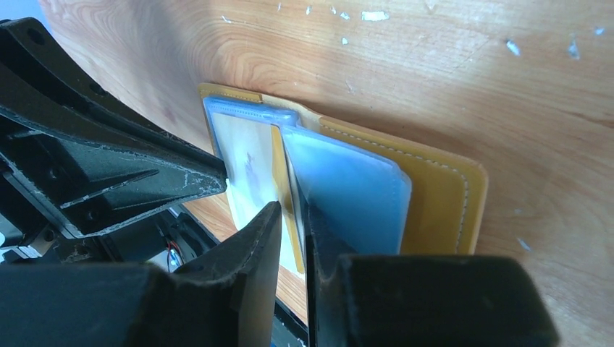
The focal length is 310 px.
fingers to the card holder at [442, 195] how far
About 2.9in.

